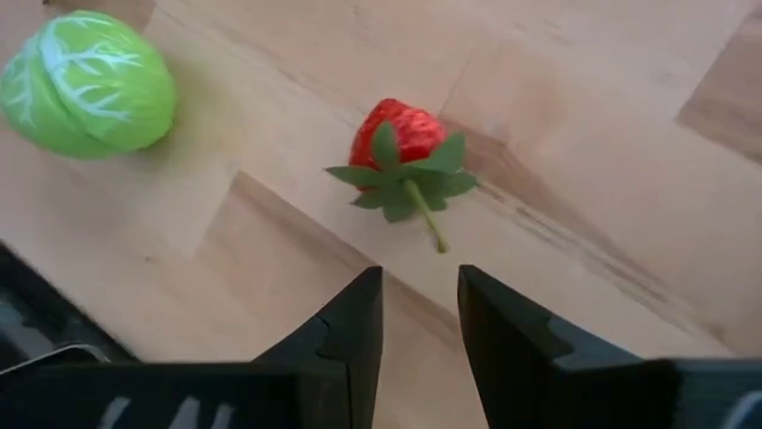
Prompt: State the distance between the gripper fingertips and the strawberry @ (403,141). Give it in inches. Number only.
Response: 1.6

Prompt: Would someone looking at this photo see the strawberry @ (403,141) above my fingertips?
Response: yes

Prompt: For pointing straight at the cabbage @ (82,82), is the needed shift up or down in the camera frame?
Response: up

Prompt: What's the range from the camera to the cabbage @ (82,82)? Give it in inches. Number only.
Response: 4.7

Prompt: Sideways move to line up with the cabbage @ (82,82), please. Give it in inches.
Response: left: 4.2

